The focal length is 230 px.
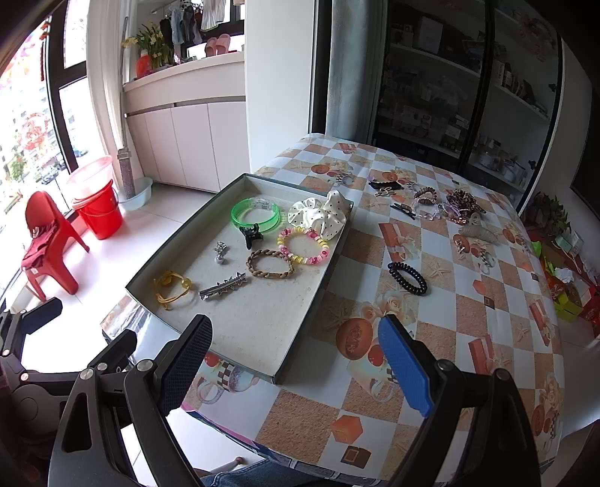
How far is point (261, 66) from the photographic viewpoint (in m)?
0.60

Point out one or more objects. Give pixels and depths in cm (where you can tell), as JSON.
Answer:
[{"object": "pink-yellow bead bracelet", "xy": [303, 247]}, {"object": "shallow grey tray", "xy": [275, 312], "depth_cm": 25.8}, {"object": "black coil hair tie", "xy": [407, 278]}, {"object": "small silver charm", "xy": [221, 251], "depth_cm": 31.0}, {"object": "green bangle", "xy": [255, 213]}, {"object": "yellow cord bracelet", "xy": [173, 286]}]

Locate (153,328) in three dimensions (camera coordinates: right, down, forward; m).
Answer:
(-0.171, 0.089, 0.235)

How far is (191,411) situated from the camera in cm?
18.4

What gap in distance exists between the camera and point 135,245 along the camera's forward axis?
44.12 inches

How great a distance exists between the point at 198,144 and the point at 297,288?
1.17m

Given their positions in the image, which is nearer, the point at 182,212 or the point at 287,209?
the point at 287,209

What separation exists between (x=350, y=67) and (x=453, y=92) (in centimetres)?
56.8

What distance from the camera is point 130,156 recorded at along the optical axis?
1169mm

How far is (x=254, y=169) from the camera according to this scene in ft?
3.12

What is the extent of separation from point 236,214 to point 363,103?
1.997ft

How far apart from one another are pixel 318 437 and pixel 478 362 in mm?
224

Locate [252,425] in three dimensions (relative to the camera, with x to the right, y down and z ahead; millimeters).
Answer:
(-39, 161, 173)

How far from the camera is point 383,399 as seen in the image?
0.627ft

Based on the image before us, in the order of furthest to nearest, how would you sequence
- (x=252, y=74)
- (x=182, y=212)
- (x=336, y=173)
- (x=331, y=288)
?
(x=182, y=212) > (x=252, y=74) > (x=336, y=173) > (x=331, y=288)

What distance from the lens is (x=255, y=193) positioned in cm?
41.9

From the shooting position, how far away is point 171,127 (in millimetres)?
1058

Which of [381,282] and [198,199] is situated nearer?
[381,282]
